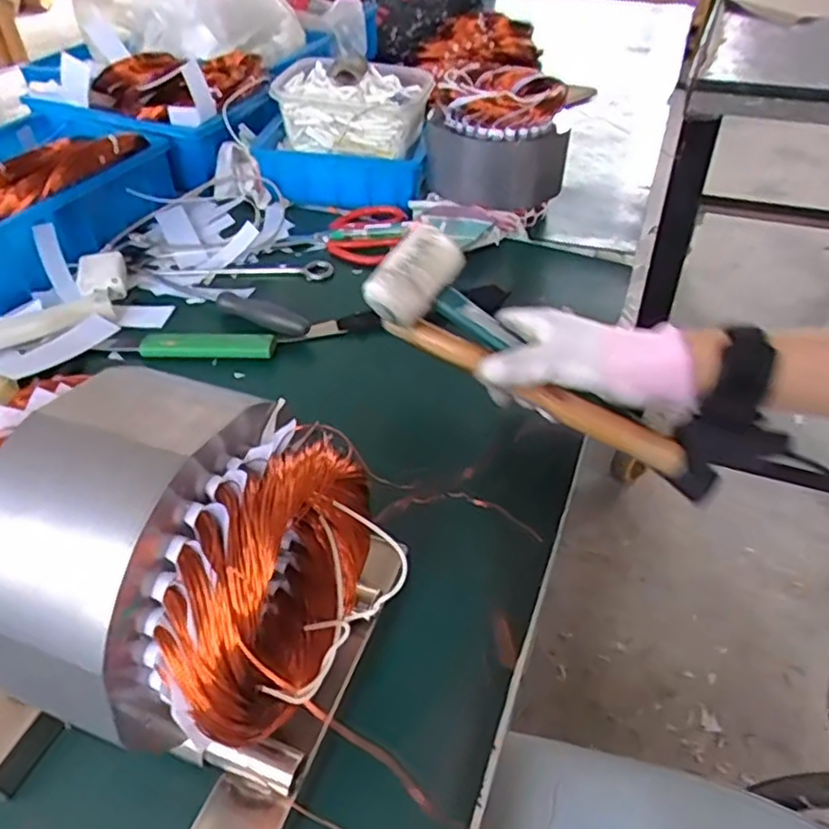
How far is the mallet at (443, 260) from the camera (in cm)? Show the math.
Opposite edges: (408, 233), (678, 479)
Physical size ≈ 25.2 cm
Apparent size = √((678 - 408)² + (479 - 233)²) = 365 px
Focal length ≈ 660 px
Distance from the camera = focal length · physical size / apparent size = 660 · 25.2 / 365 = 45.6 cm
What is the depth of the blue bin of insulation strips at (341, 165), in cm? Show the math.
Opposite edges: (250, 149), (425, 150)
Physical size ≈ 20.7 cm
Apparent size = √((425 - 250)² + (150 - 149)²) = 175 px
Distance from the camera = focal length · physical size / apparent size = 660 · 20.7 / 175 = 78.1 cm
